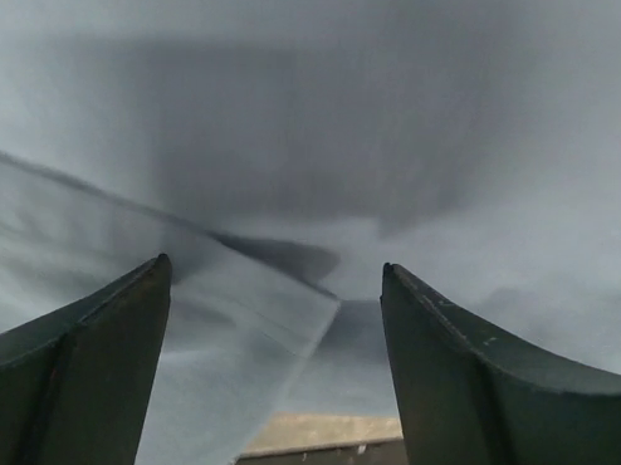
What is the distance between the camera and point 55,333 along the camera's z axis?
87 mm

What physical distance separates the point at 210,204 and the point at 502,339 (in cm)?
8.8

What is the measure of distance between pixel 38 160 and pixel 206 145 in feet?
0.14

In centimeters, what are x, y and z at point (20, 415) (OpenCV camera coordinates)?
(-4.1, 2.6, 6.9)

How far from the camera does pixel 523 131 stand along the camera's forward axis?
0.14 metres

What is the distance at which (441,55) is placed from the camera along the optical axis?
0.12 metres

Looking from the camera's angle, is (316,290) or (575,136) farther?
(316,290)

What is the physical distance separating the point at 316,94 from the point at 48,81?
64 mm

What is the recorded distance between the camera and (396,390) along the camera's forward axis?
0.425 ft

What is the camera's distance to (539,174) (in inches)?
6.15

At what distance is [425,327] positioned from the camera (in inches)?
3.98

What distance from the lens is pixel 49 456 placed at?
3.06 inches

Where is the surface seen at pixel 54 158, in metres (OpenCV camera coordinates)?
(-0.067, -0.019, 0.125)

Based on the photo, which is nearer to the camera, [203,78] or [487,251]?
[203,78]

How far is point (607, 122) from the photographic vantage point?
145mm

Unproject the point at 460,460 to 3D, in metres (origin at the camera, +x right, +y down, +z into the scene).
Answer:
(0.024, 0.037, 0.081)

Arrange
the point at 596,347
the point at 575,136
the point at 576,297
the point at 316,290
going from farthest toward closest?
1. the point at 596,347
2. the point at 576,297
3. the point at 316,290
4. the point at 575,136

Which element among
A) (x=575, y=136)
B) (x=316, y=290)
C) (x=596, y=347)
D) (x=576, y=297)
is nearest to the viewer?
(x=575, y=136)

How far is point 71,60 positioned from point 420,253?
0.404 feet

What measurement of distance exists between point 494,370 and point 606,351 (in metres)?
0.21

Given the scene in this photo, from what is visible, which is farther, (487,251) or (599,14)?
(487,251)

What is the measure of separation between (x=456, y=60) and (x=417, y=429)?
0.09 metres

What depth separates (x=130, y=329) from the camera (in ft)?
0.37
